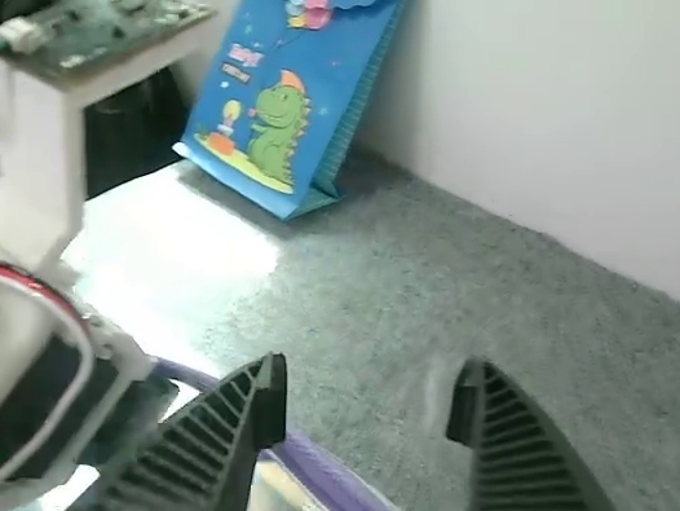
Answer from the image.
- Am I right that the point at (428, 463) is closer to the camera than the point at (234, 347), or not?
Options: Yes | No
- Yes
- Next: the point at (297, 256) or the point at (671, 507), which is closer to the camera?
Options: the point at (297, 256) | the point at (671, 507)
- the point at (671, 507)
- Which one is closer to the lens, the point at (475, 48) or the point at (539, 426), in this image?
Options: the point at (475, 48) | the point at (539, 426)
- the point at (539, 426)
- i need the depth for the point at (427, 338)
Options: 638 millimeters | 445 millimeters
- 445 millimeters
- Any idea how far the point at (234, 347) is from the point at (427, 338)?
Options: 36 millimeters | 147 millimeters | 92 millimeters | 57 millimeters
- 147 millimeters
